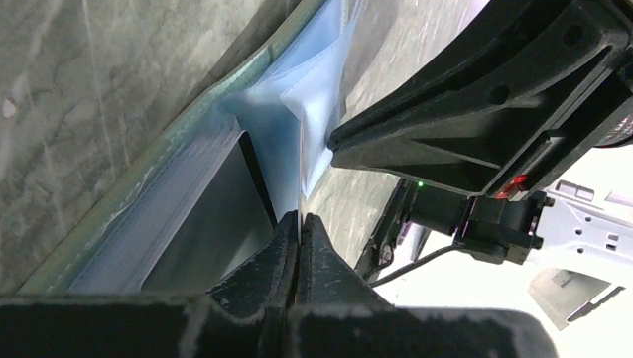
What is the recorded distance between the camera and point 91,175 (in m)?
0.10

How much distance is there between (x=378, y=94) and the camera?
291mm

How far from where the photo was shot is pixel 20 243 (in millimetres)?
89

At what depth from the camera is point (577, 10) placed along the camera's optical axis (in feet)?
0.49

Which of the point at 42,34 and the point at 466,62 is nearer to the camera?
the point at 42,34

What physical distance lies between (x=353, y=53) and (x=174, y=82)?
0.428 ft

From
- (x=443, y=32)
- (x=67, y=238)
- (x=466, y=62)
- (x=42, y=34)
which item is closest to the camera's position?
(x=42, y=34)

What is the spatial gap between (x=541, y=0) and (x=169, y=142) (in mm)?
152

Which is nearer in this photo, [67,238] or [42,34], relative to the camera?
[42,34]

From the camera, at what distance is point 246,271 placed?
0.09 metres

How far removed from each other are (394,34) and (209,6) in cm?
18.8

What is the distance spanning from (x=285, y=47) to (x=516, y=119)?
10.7 centimetres

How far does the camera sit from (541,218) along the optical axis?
436 millimetres

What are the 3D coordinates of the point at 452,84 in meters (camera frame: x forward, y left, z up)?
(0.192, -0.062, 0.043)

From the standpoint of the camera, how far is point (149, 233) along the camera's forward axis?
100mm

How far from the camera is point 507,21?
0.17m

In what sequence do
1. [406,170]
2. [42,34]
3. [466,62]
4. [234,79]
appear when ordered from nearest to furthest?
[42,34] < [234,79] < [466,62] < [406,170]

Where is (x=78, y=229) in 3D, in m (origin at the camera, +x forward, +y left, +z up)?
(0.101, 0.056, -0.012)

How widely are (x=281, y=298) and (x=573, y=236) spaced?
43.3 cm

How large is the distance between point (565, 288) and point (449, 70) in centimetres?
81.4

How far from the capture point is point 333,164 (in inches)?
8.24

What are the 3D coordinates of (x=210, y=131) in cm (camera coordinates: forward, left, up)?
(12.3, 3.0, 1.4)

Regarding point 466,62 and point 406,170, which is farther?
point 406,170
